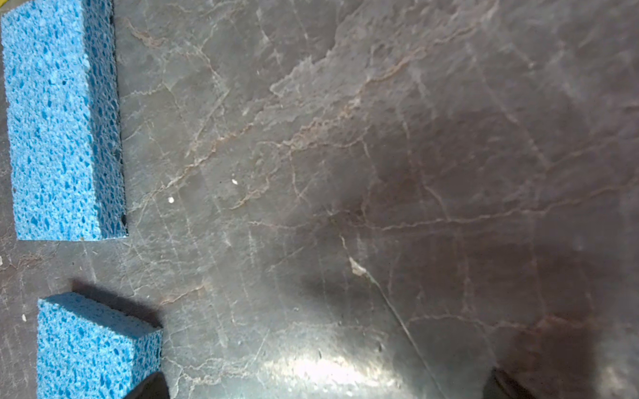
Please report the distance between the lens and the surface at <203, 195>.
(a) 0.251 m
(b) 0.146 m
b
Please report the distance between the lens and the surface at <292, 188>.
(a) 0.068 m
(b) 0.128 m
b
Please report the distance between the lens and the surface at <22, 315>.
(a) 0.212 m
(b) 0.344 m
a
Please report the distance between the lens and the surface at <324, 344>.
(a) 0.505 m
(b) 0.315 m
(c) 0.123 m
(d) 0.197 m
c
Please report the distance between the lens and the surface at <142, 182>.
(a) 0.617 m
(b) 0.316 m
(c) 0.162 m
c
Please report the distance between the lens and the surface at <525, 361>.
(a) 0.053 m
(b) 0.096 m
b
